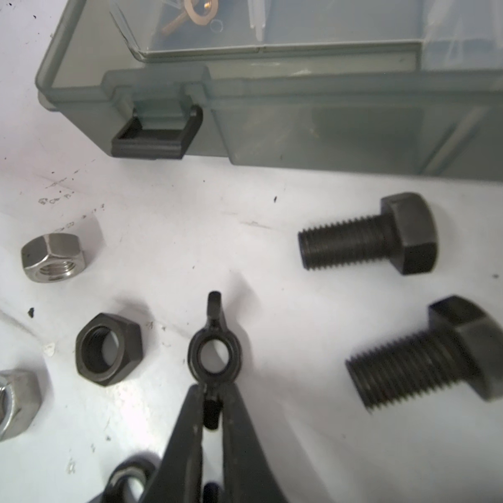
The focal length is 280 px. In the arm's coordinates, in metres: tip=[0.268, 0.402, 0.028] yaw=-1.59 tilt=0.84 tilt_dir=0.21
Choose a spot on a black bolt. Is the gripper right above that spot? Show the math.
Black bolt: at (465, 348)
Going straight down, the gripper lands at: (216, 391)
Gap right in the image ≈ 0.075 m
Gap up in the image ≈ 0.015 m
Image right, in the arm's axes = (cos(yaw), sin(yaw)) = (cos(-1.59), sin(-1.59)) = (-0.019, -1.000)
Image up, in the arm's axes = (-sin(yaw), cos(yaw)) = (1.000, -0.019)
Move = gap right × image right + gap up × image up = 0.075 × (-0.019, -1.000) + 0.015 × (1.000, -0.019) = (0.014, -0.075) m
Target = tip + move = (0.268, 0.402) + (0.014, -0.075) = (0.282, 0.327) m
Length of the move = √(0.014² + (-0.075)²) = 0.076 m
Lined up (within 0.02 m)? 0.076 ≥ 0.02, so no
